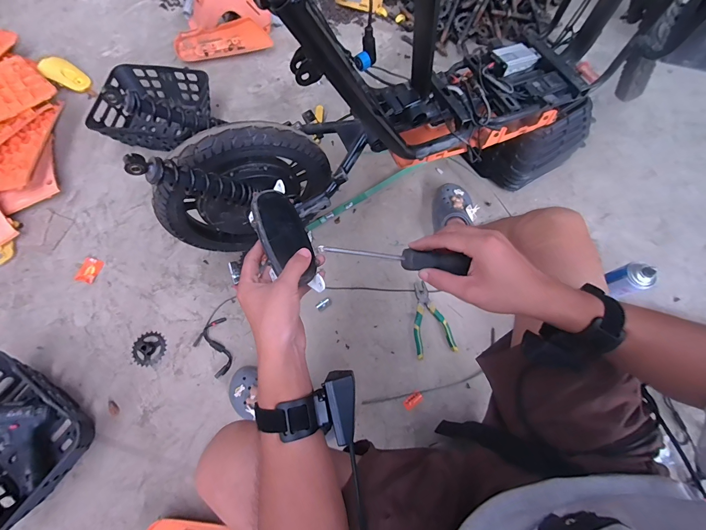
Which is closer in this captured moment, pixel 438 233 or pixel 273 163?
pixel 438 233

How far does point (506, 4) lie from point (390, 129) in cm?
117.9

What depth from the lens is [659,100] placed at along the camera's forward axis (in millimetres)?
1247

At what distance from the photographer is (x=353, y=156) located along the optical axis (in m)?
0.720

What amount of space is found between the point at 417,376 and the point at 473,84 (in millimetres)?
724

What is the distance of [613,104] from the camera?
3.841 ft

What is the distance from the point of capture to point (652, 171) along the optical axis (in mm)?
1133

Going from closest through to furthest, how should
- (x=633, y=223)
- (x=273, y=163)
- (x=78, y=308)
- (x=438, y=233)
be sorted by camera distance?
(x=438, y=233) < (x=273, y=163) < (x=78, y=308) < (x=633, y=223)

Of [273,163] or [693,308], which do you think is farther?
[693,308]

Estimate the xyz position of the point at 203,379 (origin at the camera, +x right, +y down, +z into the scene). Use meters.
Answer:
(-0.382, 0.292, 0.829)

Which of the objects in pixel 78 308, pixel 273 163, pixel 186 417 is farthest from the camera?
pixel 78 308

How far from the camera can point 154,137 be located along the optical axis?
1.027 m

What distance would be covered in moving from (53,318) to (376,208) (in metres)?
0.963

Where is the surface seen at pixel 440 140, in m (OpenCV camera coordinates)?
(0.194, -0.275, 0.721)

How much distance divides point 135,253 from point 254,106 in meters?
0.643

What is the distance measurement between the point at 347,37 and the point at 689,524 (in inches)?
63.30

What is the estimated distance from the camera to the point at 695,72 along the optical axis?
1330 mm

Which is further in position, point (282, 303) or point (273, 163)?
point (273, 163)

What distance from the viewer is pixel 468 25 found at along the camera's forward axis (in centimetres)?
123.8

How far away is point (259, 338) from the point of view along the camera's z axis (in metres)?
0.327

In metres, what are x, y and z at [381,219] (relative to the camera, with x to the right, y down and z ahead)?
(0.088, -0.137, 0.984)

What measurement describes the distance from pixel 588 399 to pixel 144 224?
44.92 inches

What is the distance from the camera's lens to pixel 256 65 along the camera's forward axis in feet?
4.105
